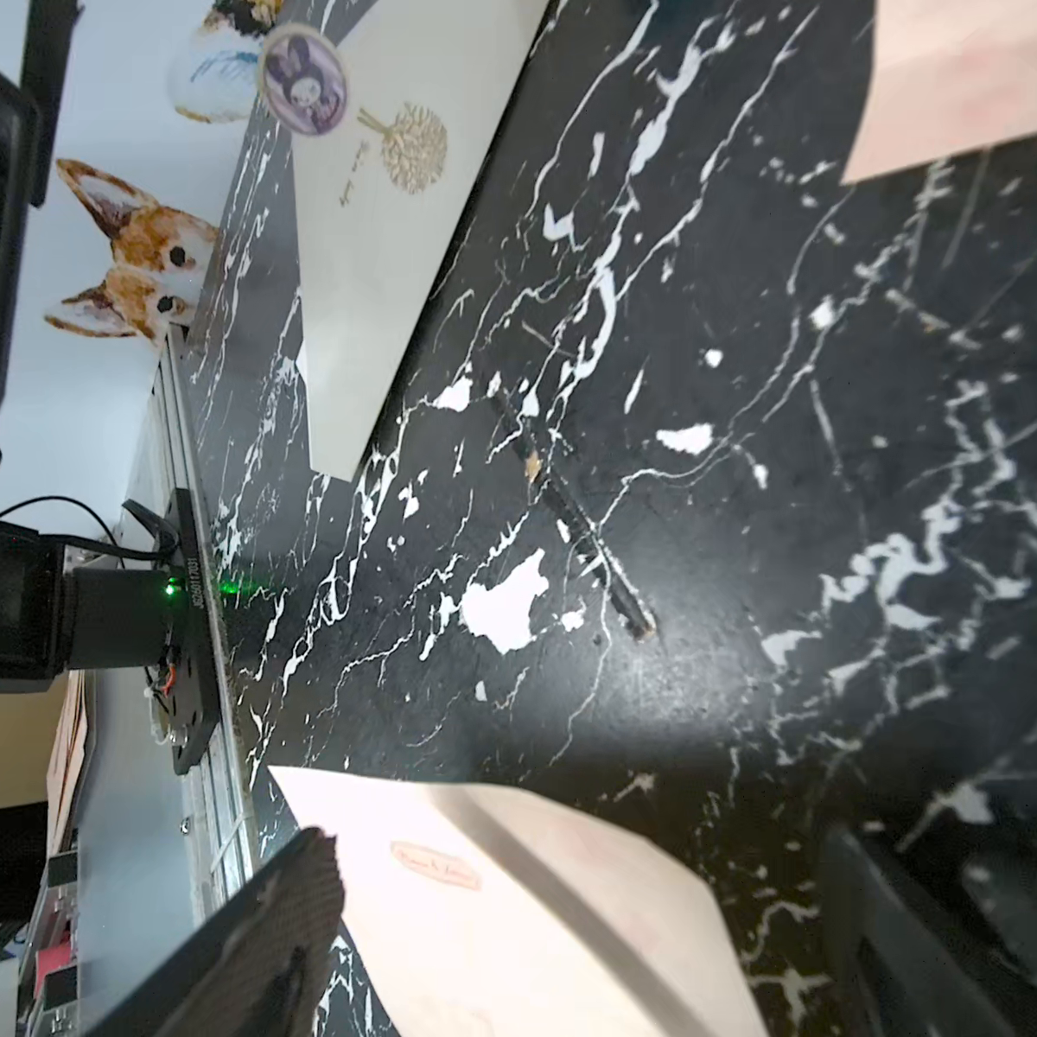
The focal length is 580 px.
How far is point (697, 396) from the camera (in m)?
0.133
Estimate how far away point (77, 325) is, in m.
0.557
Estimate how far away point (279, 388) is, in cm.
33.2
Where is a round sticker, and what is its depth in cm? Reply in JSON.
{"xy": [305, 80], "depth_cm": 17.5}
